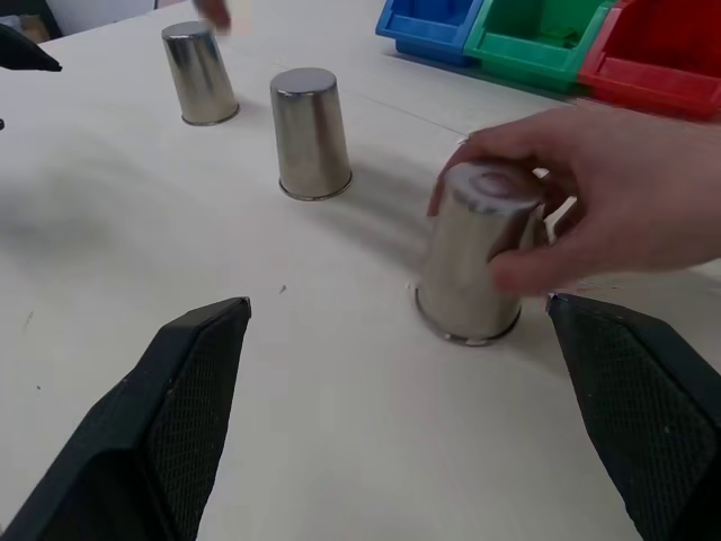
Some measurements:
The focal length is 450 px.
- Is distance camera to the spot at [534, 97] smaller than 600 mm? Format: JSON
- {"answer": true}
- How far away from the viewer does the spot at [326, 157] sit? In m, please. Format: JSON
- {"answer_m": 0.327}
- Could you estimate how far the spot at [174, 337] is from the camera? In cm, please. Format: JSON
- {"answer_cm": 7.5}
